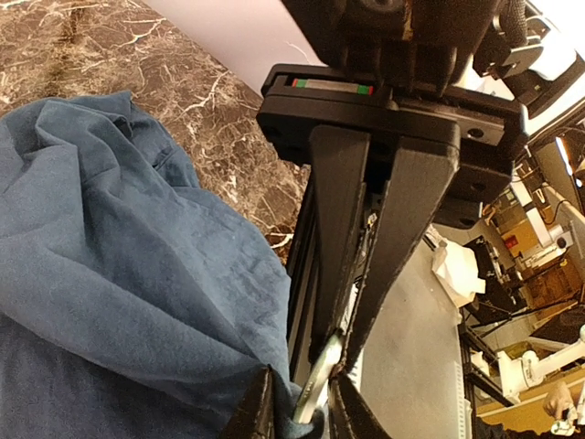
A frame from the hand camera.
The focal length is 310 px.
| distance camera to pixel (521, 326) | 3357 mm |
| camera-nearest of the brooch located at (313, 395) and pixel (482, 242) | the brooch located at (313, 395) |
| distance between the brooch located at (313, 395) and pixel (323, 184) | 62 mm |
